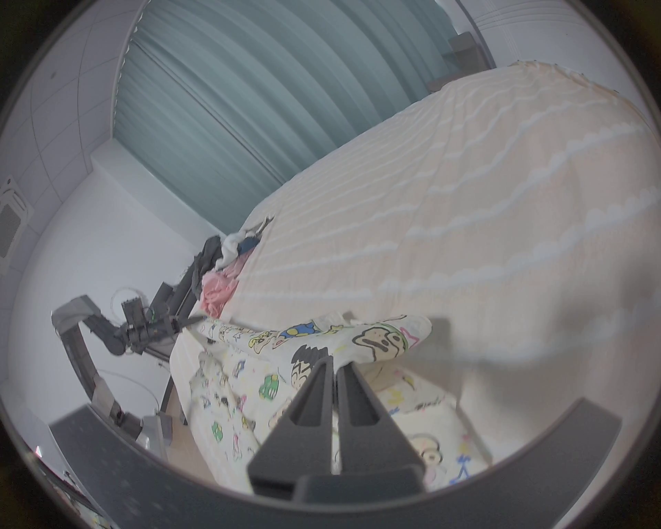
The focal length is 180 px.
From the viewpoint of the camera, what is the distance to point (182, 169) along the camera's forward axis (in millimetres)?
1558

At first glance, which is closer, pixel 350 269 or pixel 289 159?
pixel 350 269

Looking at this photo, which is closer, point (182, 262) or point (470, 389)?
point (470, 389)

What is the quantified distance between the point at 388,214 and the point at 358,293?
0.502 ft

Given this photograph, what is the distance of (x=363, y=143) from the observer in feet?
2.26

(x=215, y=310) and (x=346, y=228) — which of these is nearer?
(x=346, y=228)

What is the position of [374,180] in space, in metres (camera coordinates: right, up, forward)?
(0.109, 0.209, 0.414)

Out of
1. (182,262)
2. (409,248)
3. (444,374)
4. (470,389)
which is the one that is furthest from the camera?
(182,262)

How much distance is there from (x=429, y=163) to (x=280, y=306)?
1.352 ft

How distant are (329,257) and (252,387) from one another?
10.93 inches

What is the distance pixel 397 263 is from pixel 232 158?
1887 mm

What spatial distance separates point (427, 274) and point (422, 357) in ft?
0.30

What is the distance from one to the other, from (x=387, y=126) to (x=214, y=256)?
948 millimetres

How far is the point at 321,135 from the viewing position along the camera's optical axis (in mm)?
1161

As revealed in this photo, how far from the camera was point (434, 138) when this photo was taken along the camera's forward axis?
12.09 inches

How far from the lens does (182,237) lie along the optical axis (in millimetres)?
2050

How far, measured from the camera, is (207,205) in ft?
6.64

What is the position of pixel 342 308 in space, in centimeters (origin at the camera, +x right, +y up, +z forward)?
(1.8, -6.3, 25.1)

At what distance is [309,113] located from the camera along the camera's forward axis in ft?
3.39

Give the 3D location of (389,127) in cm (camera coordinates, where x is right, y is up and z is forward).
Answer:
(24.8, 57.4, 61.6)

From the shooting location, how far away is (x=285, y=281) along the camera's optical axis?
1.304 ft

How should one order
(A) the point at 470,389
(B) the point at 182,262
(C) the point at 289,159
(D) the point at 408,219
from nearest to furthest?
1. (A) the point at 470,389
2. (D) the point at 408,219
3. (C) the point at 289,159
4. (B) the point at 182,262

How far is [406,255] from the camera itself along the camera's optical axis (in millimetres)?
225
